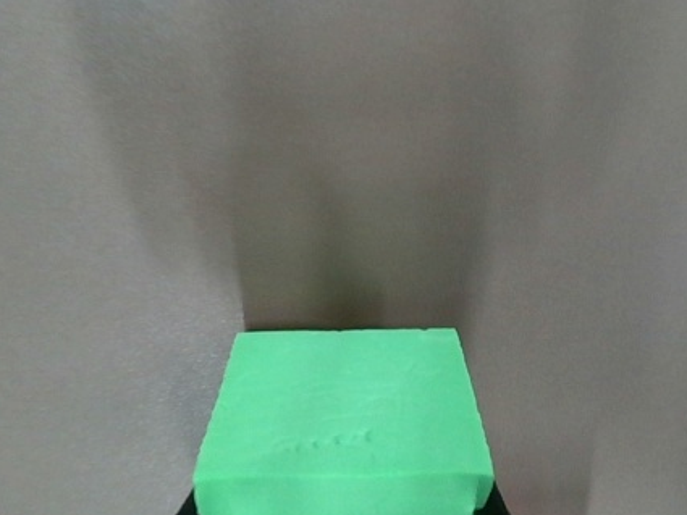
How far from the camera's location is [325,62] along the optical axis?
0.158m

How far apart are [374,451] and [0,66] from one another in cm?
12.4

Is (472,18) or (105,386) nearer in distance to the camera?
(472,18)

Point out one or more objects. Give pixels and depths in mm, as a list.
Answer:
- table (678, 110): 168 mm

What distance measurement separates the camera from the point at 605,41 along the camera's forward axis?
160 mm

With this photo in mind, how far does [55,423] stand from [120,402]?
0.020 m

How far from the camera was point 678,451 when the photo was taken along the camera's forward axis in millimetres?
215

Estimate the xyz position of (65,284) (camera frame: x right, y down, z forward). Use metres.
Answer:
(-0.075, 0.007, 0.174)

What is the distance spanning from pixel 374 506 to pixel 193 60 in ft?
0.364

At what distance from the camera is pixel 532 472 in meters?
0.213

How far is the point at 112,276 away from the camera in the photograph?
175 millimetres

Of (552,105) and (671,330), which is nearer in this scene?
(552,105)

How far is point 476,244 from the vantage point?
0.588 feet

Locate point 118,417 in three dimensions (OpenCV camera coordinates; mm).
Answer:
(-67, 48, 191)

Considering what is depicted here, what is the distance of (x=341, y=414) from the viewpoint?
5.35 inches

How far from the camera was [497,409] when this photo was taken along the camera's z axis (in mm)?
201
